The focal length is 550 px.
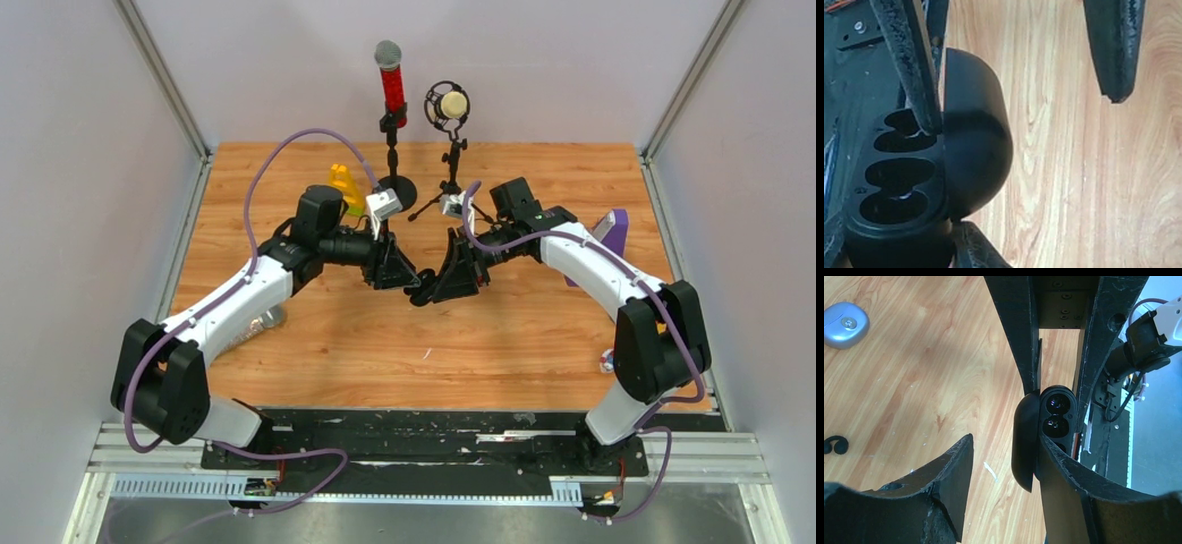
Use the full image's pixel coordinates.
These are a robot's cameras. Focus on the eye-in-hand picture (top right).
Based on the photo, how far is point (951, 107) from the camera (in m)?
0.122

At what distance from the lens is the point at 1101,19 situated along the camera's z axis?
0.421 feet

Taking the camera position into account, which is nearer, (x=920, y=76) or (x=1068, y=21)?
(x=920, y=76)

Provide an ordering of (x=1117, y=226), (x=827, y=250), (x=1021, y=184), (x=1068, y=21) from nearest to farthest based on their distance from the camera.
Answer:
(x=827, y=250)
(x=1117, y=226)
(x=1021, y=184)
(x=1068, y=21)

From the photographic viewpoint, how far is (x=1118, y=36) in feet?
0.401

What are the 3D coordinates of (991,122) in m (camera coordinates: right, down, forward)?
(-0.003, -0.002, 0.118)

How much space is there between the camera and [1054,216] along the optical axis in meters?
0.339

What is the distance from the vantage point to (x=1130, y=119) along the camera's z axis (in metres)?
0.340

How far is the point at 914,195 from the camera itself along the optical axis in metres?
0.116

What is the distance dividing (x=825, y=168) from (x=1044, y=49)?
20.4cm

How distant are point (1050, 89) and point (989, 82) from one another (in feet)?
0.792

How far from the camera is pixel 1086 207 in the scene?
1.090ft

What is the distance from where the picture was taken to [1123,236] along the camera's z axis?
1.035ft

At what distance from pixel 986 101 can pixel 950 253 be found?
35mm

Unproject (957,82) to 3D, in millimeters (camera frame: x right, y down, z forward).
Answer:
(-11, -12, 132)

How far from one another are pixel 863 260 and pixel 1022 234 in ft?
0.789

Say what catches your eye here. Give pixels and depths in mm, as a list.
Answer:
- black charging case (907, 191): 119 mm

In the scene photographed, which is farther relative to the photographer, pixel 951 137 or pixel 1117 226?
pixel 1117 226
